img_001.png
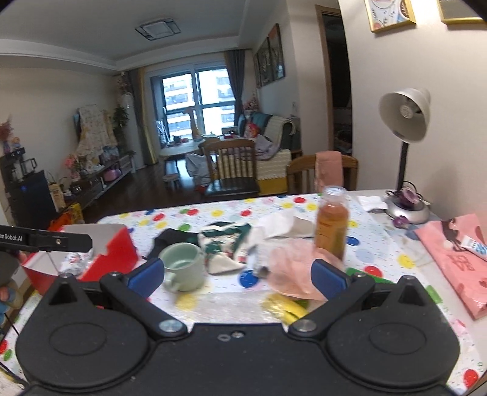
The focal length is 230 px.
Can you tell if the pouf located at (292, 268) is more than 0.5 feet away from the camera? Yes.
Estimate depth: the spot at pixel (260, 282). 1.5 feet.
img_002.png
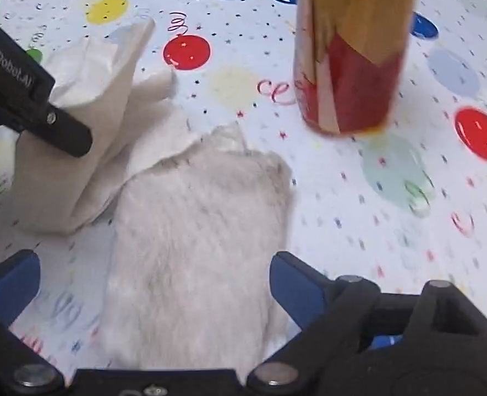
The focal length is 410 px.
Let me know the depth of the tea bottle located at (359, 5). 0.6 feet.
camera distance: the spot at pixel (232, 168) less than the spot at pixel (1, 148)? Yes.
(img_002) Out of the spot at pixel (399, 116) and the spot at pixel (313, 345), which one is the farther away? The spot at pixel (399, 116).
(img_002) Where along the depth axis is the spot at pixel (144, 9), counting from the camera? 1.1 feet.
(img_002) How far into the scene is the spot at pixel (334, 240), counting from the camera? 0.7 feet.
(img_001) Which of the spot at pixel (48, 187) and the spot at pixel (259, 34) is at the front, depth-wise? The spot at pixel (48, 187).
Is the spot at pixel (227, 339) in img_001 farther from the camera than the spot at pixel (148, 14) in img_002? No.
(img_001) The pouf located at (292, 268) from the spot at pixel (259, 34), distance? 12.5 feet.
